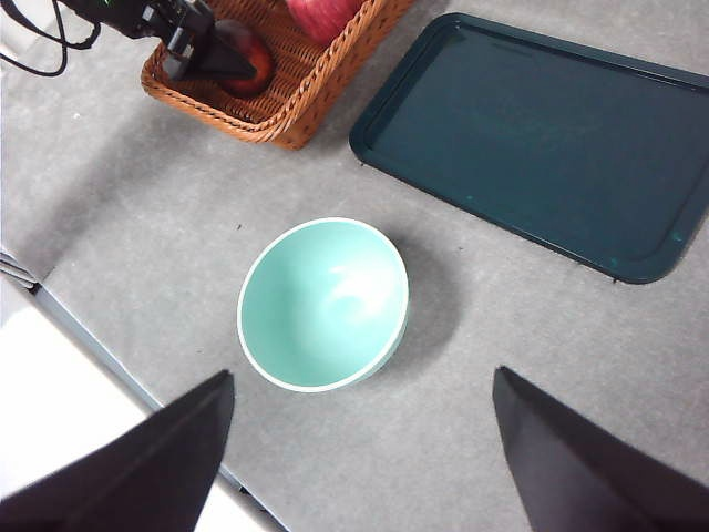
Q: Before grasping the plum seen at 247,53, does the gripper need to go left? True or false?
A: true
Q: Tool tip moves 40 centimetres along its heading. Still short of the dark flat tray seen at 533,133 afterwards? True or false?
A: false
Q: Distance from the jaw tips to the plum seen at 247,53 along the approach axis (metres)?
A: 0.387 metres ahead.
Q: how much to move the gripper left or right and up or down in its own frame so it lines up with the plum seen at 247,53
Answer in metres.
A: You'd move 0.104 metres to the left and 0.086 metres up.
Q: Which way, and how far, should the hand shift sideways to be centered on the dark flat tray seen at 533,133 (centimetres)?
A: From here, 13.0 centimetres to the right.
